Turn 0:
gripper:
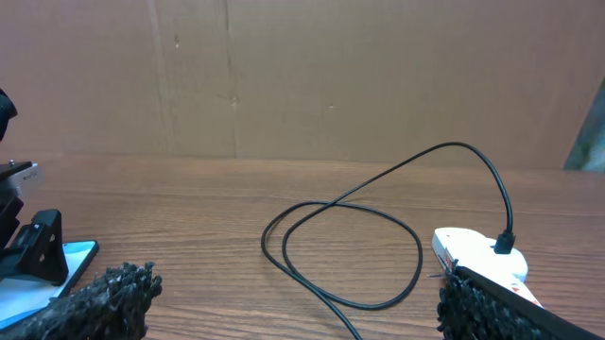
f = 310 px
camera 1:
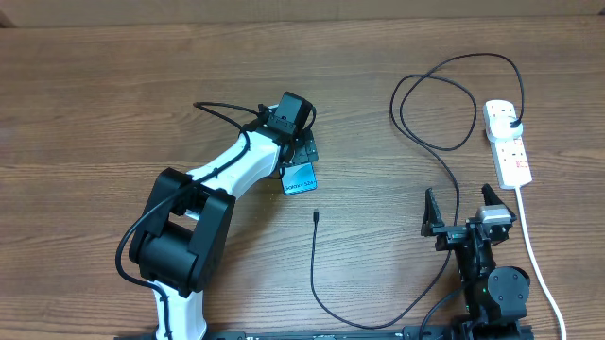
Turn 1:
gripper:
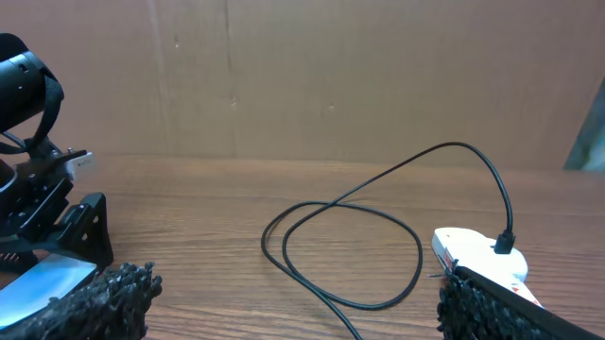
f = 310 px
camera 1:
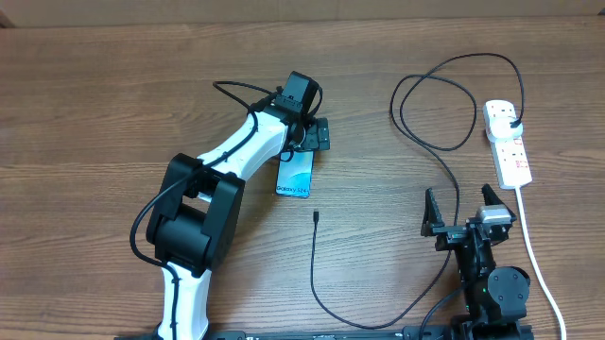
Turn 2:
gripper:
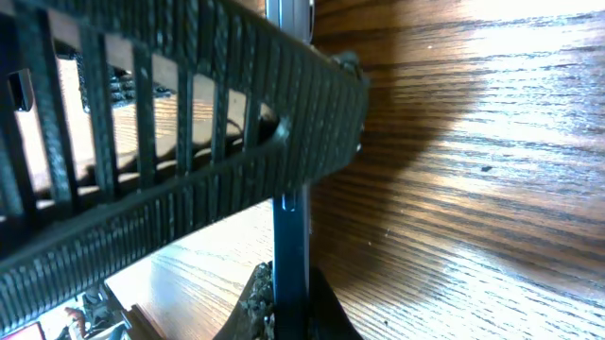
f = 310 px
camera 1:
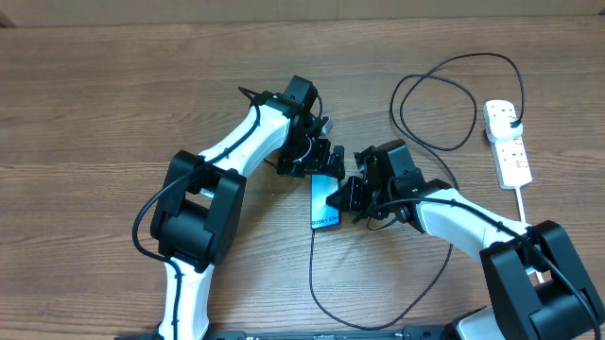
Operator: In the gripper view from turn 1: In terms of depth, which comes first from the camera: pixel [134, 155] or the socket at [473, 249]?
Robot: The socket at [473, 249]
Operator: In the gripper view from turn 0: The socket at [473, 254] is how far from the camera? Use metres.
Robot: Roughly 0.291 m
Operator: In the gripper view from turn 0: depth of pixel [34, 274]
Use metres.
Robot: Roughly 0.264 m
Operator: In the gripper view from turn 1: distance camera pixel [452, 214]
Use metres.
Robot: Roughly 0.454 m
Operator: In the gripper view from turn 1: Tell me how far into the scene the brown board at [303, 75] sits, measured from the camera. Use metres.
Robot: Roughly 0.565 m
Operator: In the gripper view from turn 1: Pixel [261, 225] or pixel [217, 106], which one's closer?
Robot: Pixel [261, 225]
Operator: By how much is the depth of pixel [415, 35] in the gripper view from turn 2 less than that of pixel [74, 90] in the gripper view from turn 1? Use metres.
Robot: 0.520 m
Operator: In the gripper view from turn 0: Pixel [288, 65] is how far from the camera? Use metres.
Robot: Roughly 0.560 m
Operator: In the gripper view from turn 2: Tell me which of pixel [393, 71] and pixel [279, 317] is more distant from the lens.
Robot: Pixel [393, 71]
